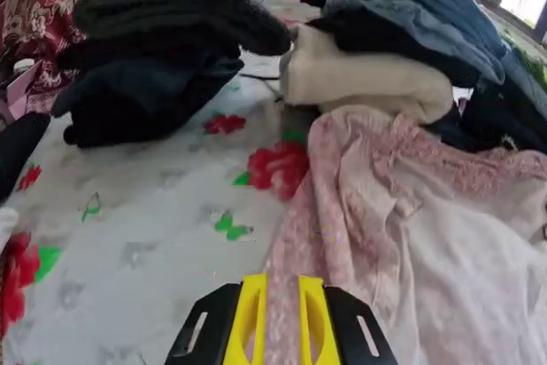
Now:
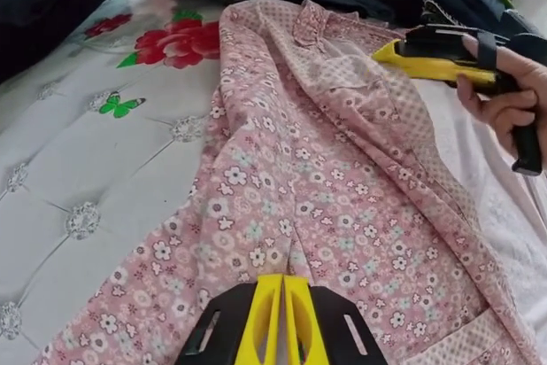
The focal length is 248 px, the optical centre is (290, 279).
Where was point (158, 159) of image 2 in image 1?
hidden
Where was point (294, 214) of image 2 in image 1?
hidden
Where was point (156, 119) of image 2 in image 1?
[260, 249]
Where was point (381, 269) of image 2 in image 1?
out of view
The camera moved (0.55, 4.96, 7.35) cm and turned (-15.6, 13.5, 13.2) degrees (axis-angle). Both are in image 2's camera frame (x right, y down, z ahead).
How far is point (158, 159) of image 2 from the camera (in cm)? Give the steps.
Match in image 1: hidden, so can't triangulate
Estimated depth ≈ 16.5 cm
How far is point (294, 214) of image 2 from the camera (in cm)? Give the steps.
Match in image 1: hidden, so can't triangulate
Estimated depth ≈ 17.3 cm
